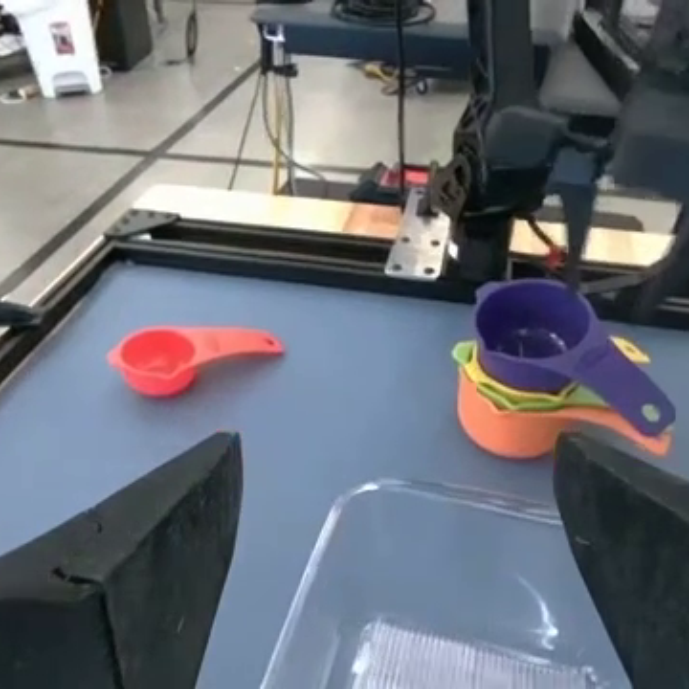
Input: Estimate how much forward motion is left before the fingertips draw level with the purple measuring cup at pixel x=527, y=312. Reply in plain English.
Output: To be level with the purple measuring cup at pixel x=527, y=312, the gripper must still advance 12.2 inches.
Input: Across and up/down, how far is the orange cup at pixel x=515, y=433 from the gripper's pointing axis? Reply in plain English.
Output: The alignment correction needed for the orange cup at pixel x=515, y=433 in gripper coordinates is 4.0 inches right and 5.3 inches down.
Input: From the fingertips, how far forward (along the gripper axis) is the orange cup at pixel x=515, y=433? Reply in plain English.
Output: To be level with the orange cup at pixel x=515, y=433, the gripper must still advance 10.6 inches.
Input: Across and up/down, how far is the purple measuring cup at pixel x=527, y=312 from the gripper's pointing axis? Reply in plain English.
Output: The sideways and vertical offset from the gripper's axis to the purple measuring cup at pixel x=527, y=312 is 4.5 inches right and 2.5 inches down.
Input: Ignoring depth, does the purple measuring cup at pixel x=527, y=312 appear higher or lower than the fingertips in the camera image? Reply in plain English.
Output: The purple measuring cup at pixel x=527, y=312 is higher in the camera image.
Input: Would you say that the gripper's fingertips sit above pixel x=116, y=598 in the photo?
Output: Yes.
